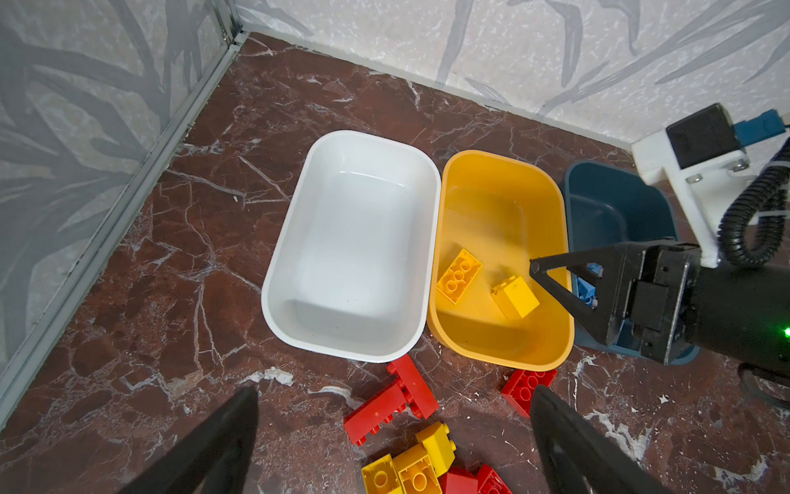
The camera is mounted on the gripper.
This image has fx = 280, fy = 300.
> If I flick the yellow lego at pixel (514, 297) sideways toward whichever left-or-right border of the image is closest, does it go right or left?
right
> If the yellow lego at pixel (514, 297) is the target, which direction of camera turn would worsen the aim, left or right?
left
